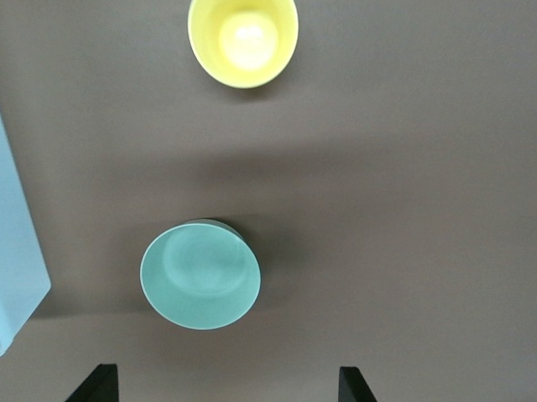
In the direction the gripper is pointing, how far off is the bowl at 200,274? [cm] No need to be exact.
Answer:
26 centimetres
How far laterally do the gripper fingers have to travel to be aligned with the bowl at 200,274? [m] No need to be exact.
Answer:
0.05 metres to the left
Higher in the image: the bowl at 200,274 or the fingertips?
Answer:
the bowl at 200,274
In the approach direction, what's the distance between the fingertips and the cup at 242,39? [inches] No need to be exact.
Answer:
7 inches
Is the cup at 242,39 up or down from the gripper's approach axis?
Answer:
up
